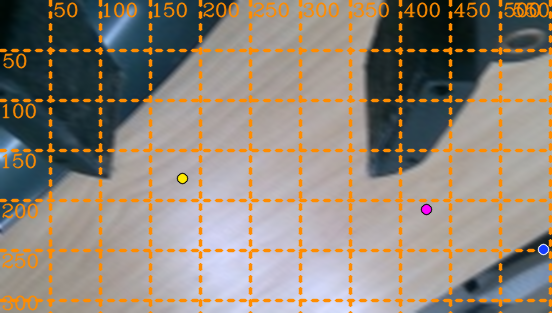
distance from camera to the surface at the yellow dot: 30 centimetres
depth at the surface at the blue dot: 179 centimetres
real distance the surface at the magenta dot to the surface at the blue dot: 165 centimetres
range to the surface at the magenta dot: 40 centimetres
